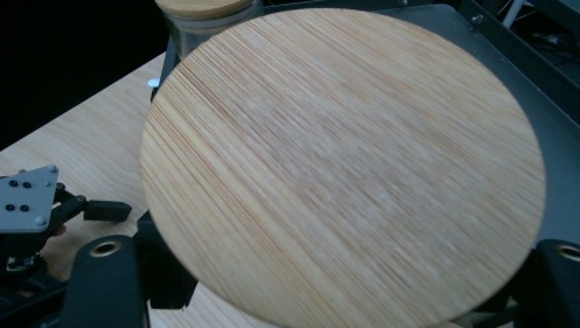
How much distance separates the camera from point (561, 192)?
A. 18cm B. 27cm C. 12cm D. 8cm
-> A
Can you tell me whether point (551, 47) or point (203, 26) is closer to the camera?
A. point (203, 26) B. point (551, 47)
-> A
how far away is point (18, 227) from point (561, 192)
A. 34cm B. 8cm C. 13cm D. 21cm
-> A
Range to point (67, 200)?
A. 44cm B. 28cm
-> B
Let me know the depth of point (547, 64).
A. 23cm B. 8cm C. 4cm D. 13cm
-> A
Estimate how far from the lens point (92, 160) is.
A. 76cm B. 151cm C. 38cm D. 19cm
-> C
